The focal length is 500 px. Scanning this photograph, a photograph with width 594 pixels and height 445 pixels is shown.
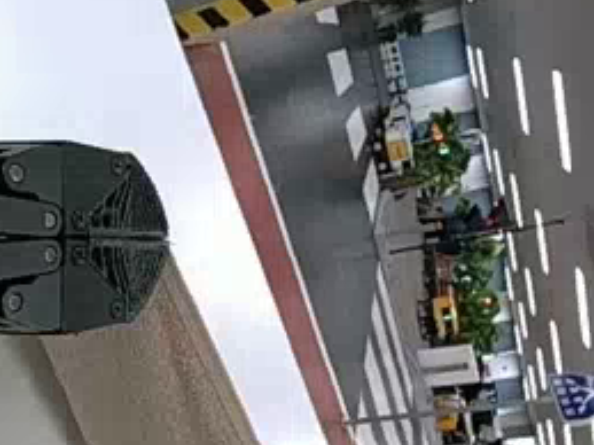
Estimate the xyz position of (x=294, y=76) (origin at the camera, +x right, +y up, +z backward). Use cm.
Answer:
(-1.2, 137.2, -473.5)

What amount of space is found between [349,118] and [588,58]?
3.261 meters

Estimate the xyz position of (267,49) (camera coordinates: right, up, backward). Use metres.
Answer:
(-0.231, 1.394, -4.063)

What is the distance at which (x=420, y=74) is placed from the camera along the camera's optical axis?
11996 millimetres

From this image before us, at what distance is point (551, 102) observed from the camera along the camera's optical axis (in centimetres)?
644.3

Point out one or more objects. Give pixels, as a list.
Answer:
- towel (166, 411)

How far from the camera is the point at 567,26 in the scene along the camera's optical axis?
511.7 centimetres

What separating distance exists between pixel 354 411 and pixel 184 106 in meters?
4.000

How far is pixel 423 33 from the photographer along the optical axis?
11.711 m

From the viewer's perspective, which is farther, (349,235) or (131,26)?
(349,235)

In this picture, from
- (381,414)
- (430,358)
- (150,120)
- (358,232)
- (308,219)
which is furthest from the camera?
(430,358)

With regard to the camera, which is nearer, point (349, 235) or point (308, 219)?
point (308, 219)

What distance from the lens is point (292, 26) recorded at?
5032 millimetres

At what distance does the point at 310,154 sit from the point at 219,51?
5.929 ft

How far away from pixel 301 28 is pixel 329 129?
1126 mm

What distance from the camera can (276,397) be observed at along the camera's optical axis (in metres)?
0.683

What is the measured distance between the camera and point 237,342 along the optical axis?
616mm

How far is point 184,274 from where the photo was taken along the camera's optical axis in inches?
21.27
